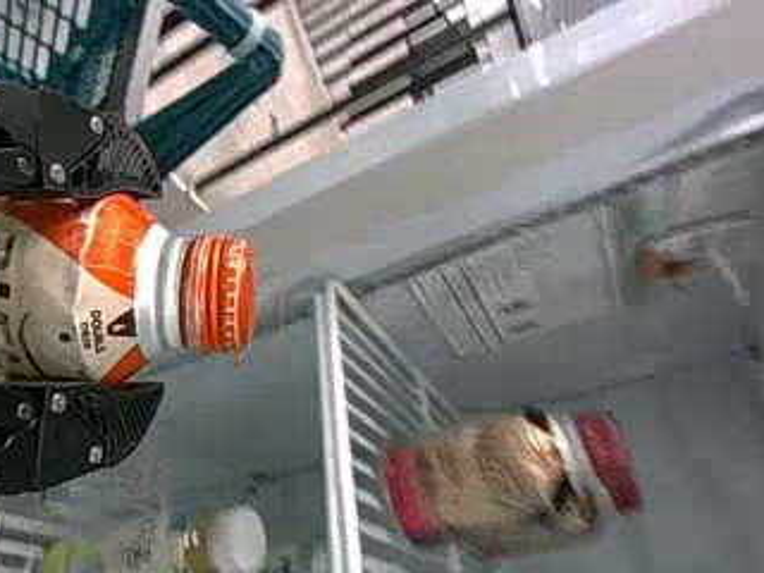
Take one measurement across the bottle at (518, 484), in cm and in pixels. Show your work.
True size ≈ 12.6 cm
Opposite edges: (394, 513), (628, 459)
Apparent size = √((628 - 394)² + (513 - 459)²) = 240 px
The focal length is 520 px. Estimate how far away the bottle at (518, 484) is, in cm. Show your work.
Depth = focal length · true size / apparent size = 520 · 12.6 / 240 = 27.3 cm
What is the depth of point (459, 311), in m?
0.414
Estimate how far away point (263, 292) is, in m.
0.372
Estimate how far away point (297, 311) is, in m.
0.390
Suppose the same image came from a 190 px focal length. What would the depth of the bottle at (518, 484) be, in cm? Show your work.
Depth = focal length · true size / apparent size = 190 · 12.6 / 240 = 10.0 cm
